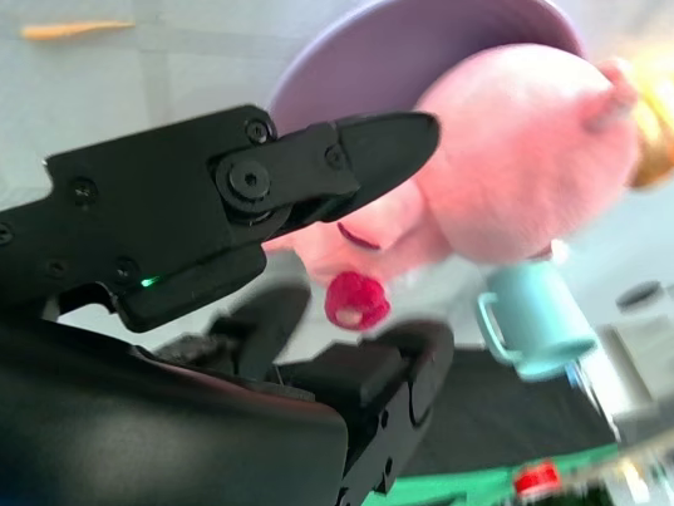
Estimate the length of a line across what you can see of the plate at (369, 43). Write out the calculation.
Actual size ≈ 13.7 cm
Edge pixels: (284, 74), (567, 22)
Apparent size = √((567 - 284)² + (74 - 22)²) = 288 px
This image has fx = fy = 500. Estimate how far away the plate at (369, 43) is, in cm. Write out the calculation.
Depth = focal length · actual size / apparent size = 500 · 13.7 / 288 = 23.8 cm
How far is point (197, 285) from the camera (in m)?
0.081
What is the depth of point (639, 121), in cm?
29.5
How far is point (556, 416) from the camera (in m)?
0.992
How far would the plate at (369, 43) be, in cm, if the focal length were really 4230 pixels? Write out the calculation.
Depth = focal length · actual size / apparent size = 4230 · 13.7 / 288 = 201.2 cm
